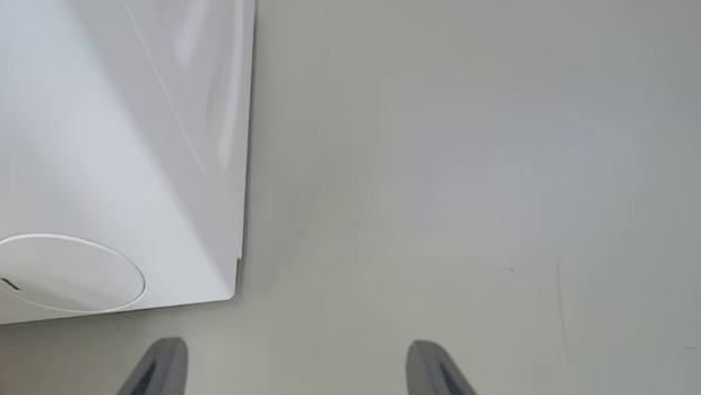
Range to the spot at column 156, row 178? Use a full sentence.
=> The photo places the spot at column 156, row 178 at a depth of 30 centimetres.
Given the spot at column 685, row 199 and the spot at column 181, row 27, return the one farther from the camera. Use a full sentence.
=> Of the pair the spot at column 685, row 199 and the spot at column 181, row 27, the one farther out is the spot at column 685, row 199.
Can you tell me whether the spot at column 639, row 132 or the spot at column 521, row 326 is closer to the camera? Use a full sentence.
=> When the spot at column 639, row 132 and the spot at column 521, row 326 are compared by distance to the camera, the closer is the spot at column 521, row 326.
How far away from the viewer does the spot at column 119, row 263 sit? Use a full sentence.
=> From the viewpoint of this photo, the spot at column 119, row 263 is 36 centimetres away.
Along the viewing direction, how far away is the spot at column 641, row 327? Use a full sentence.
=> Measured from the camera, the spot at column 641, row 327 is 37 centimetres away.
